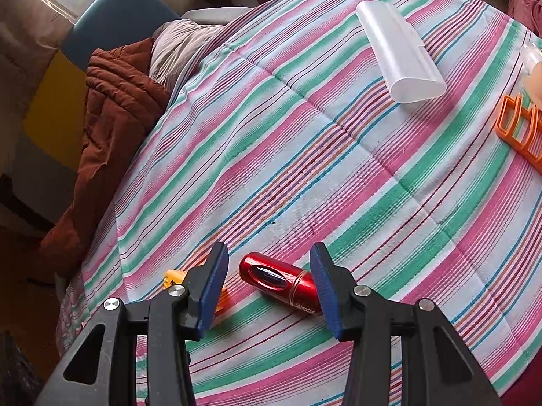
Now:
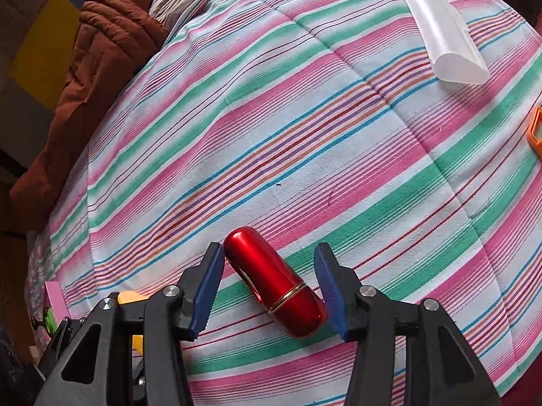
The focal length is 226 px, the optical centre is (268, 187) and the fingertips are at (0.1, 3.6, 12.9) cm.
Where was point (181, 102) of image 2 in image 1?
[190, 161]
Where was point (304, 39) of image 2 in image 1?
[282, 92]
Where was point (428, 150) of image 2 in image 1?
[392, 173]
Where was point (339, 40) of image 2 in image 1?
[311, 88]
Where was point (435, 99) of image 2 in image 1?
[397, 124]
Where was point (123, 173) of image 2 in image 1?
[149, 224]
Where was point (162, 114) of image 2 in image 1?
[176, 172]
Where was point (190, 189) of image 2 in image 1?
[206, 235]
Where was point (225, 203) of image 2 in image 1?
[235, 242]
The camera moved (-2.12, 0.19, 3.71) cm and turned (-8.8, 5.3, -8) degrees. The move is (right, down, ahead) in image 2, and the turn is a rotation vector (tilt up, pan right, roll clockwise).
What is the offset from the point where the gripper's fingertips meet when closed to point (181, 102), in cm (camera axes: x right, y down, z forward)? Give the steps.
Same point in image 1: (190, 161)
Lens distortion: too large to triangulate
Estimated depth ≈ 20.2 cm
Right of the camera ≈ -8.7 cm
Down from the camera ≈ -8.5 cm
Offset = (right, down, depth) - fingertips = (-8.7, -8.5, 20.2) - (0.1, 3.6, 12.9) = (-8.8, -12.1, 7.3) cm
Would closing now pinch that exact spot? no
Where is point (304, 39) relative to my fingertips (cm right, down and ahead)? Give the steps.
Same point in image 1: (282, 92)
Lens distortion: too large to triangulate
Estimated depth ≈ 17.0 cm
Right of the camera ≈ 3.2 cm
Down from the camera ≈ -13.3 cm
Offset = (right, down, depth) - fingertips = (3.2, -13.3, 17.0) - (0.1, 3.6, 12.9) = (3.1, -16.9, 4.1) cm
Would closing now pinch that exact spot? no
